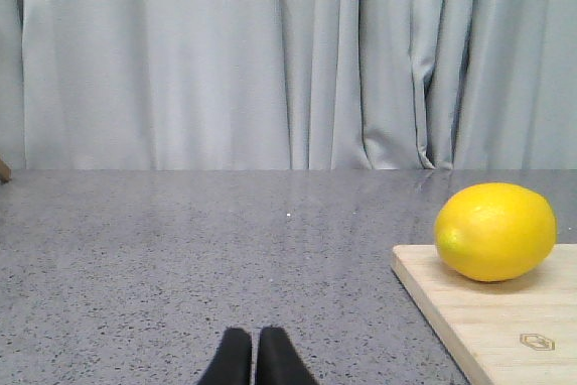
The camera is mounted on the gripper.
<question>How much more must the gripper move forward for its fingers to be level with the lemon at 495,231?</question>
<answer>Around 18.1cm</answer>
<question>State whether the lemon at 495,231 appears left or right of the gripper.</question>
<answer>Right</answer>
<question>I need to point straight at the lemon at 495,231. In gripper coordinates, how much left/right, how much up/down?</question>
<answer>14.8cm right; 3.9cm down</answer>
